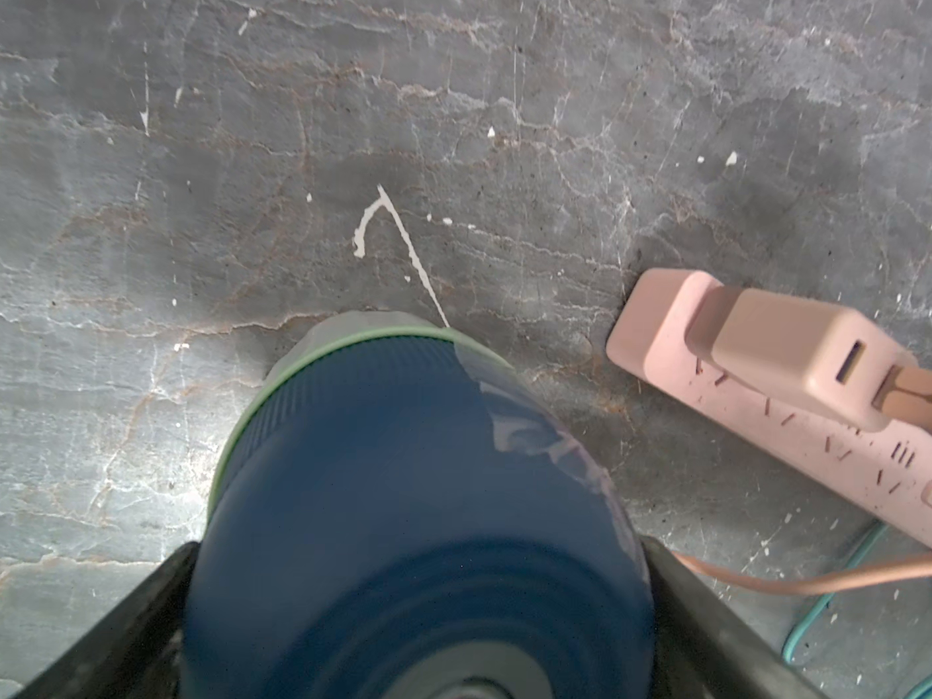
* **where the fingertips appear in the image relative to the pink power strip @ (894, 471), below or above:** Below.
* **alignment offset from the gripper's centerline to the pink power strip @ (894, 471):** Right 225 mm; down 67 mm.
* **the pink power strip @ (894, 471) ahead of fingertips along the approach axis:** 94 mm.
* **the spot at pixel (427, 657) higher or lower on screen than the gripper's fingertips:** Lower.
